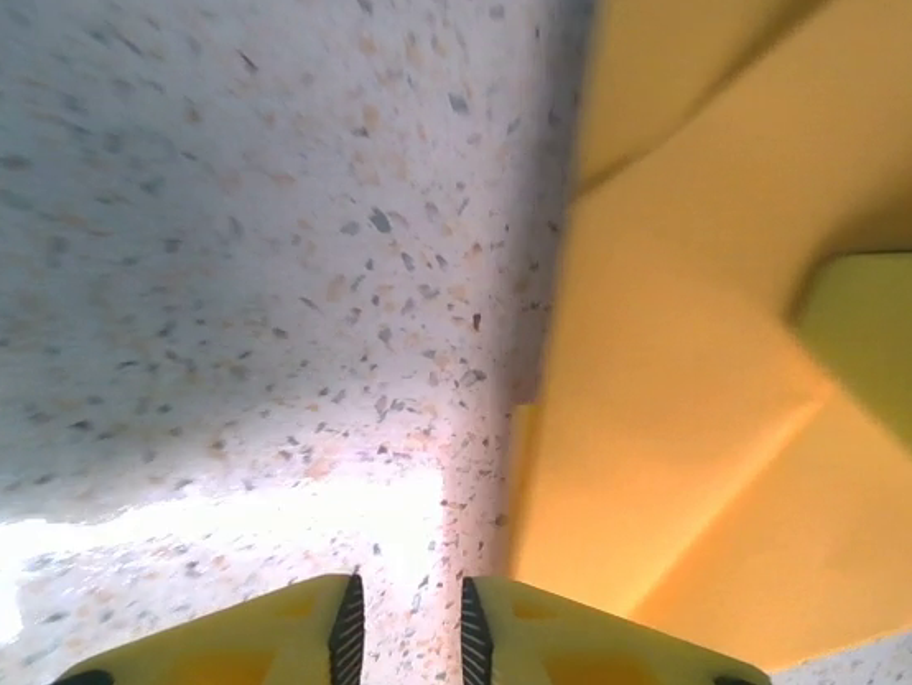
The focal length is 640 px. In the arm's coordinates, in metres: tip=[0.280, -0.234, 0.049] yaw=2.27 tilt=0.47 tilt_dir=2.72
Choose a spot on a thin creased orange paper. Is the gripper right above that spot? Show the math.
Thin creased orange paper: at (771, 157)
Going straight down, the gripper lands at: (327, 489)
Error right in the image: about 0.065 m
Error up in the image: about 0.063 m
Image right, in the arm's axes = (cos(yaw), sin(yaw)) = (cos(2.27), sin(2.27)) = (-0.644, 0.765)
Image up, in the arm's axes = (-sin(yaw), cos(yaw)) = (-0.765, -0.644)
Move = error right * image right + error up * image up = 0.065 * (-0.644, 0.765) + 0.063 * (-0.765, -0.644) = (-0.090, 0.009) m
New position = tip + move = (0.280, -0.234) + (-0.090, 0.009) = (0.190, -0.225) m
Length of the move = sqrt((-0.090)^2 + 0.009^2) = 0.090 m
Lined up (within 0.02 m)? 0.090 >= 0.02, so no
